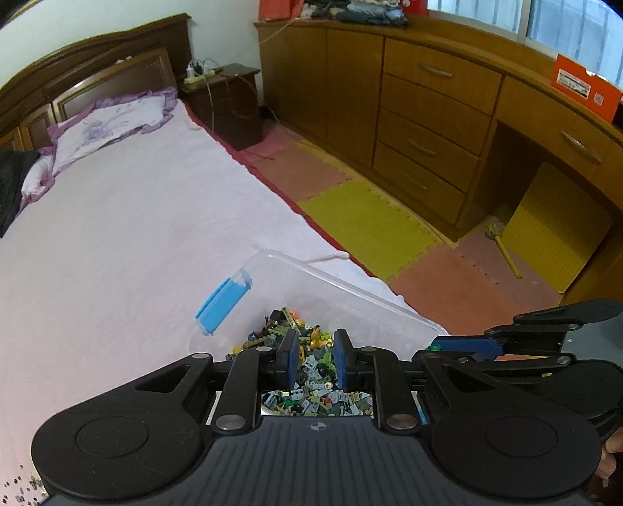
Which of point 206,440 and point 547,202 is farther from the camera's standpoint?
point 547,202

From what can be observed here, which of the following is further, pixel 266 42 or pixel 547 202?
pixel 266 42

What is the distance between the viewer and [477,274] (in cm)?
114.6

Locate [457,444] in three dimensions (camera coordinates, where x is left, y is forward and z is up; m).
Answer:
(-0.029, 0.047, -0.037)

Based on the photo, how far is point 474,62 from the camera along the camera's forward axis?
678mm

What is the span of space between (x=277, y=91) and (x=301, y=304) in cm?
183.1

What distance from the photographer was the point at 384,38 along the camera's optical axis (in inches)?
35.36

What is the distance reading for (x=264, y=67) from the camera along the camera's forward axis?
5.667ft

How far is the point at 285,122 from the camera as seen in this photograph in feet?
6.32

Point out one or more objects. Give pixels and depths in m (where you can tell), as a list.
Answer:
- clear plastic bin [351,288]
- wooden dresser [428,117]: 0.982 m
- blue latch [224,300]: 0.391 m

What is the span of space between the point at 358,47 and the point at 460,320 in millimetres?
1262

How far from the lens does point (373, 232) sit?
130.7 cm

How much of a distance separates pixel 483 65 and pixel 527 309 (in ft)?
3.25

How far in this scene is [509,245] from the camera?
123.6cm

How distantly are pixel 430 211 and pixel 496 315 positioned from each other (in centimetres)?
56.6

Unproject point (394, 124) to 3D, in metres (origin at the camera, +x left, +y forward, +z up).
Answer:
(-0.336, 1.157, 0.633)

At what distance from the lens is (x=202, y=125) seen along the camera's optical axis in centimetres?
108.6

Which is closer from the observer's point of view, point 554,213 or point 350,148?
point 554,213
